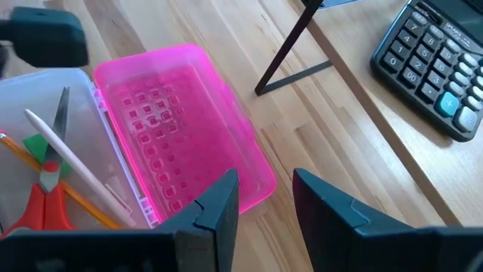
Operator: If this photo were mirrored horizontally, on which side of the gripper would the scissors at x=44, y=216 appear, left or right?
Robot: right
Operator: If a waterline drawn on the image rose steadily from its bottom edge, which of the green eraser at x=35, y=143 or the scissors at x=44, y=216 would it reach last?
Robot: the green eraser
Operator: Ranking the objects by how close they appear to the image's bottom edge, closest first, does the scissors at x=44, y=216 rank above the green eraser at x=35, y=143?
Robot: yes
